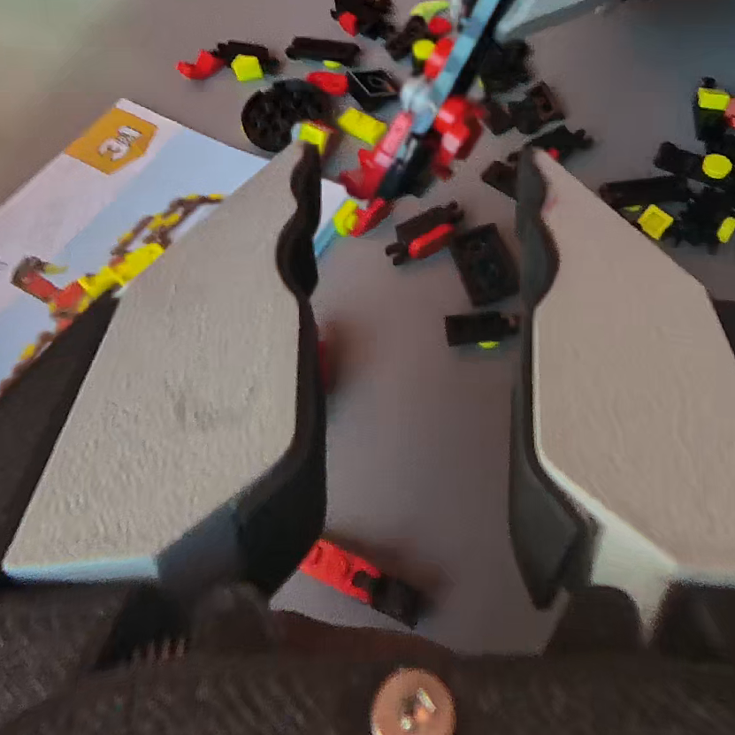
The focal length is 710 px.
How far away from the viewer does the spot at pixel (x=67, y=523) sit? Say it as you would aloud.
Seventy-three millimetres

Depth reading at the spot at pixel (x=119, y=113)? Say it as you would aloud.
Two hundred fifty-six millimetres

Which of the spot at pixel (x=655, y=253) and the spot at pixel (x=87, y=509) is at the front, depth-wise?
The spot at pixel (x=87, y=509)

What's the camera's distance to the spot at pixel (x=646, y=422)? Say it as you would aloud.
Seventy-seven millimetres

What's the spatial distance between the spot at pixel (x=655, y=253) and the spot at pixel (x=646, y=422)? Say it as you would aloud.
Thirty-two millimetres

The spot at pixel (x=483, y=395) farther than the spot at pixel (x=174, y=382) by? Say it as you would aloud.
One hundred twelve millimetres

